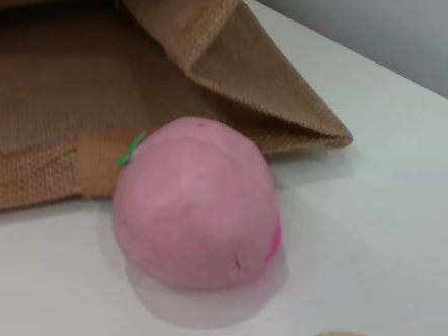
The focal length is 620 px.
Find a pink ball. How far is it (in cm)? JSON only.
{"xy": [196, 215], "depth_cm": 21.0}
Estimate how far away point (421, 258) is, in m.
0.244
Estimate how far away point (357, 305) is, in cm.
22.7
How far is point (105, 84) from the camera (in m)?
0.326
